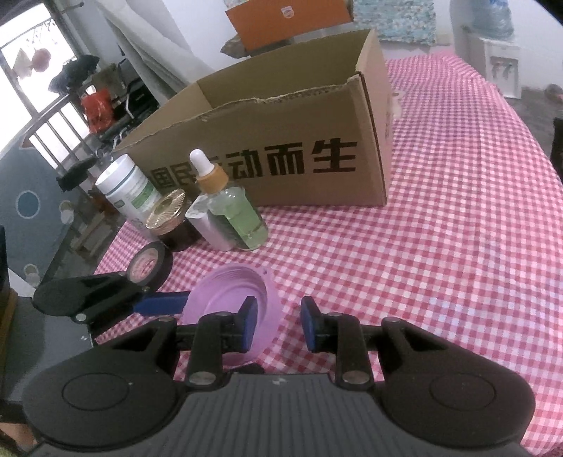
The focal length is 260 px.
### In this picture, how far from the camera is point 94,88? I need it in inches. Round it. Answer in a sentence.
Seen from the camera, point 94,88 lies at a depth of 63 in.

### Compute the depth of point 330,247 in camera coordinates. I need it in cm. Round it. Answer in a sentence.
Point 330,247 is at a depth of 19 cm.

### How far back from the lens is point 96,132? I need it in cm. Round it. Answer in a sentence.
Point 96,132 sits 138 cm from the camera.

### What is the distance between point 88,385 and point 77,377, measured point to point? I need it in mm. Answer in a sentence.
distance from point 88,385 to point 77,377 is roughly 5 mm

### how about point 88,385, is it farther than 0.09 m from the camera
No.

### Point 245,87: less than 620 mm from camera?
Yes.

